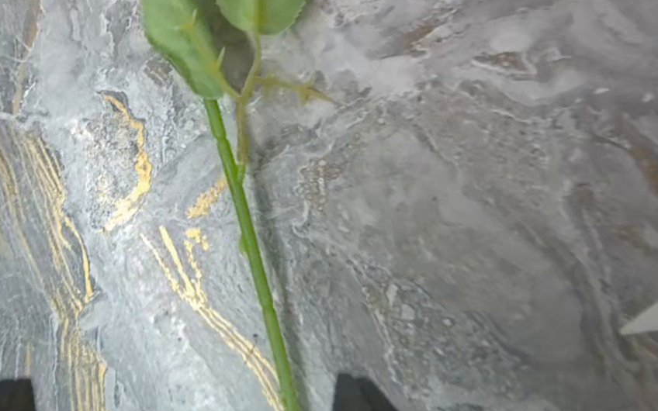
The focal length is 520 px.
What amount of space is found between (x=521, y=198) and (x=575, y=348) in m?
0.04

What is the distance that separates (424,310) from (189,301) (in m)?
0.08

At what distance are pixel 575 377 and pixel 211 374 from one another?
0.376 feet

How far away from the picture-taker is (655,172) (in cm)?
19.2

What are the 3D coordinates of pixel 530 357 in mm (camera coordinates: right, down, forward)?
(58, 42, 195)

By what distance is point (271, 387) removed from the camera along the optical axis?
0.20 metres

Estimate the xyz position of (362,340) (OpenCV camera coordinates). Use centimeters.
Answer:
(0.8, 4.1, 19.5)

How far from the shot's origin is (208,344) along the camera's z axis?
197 millimetres

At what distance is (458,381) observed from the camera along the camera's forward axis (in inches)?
7.68

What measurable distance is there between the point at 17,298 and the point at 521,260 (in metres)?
0.19

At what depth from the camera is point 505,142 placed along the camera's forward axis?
193mm

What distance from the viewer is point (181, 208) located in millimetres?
196

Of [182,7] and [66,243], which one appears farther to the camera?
[66,243]

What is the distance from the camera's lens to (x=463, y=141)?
193 mm

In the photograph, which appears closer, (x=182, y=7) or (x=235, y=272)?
(x=182, y=7)

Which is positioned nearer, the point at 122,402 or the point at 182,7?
the point at 182,7

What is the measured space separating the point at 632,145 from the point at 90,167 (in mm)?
186

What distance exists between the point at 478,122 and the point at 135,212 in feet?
0.42

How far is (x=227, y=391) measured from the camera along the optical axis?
197 millimetres

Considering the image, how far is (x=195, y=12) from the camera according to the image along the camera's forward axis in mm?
168

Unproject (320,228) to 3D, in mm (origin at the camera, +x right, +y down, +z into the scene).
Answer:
(-5, 7, 195)
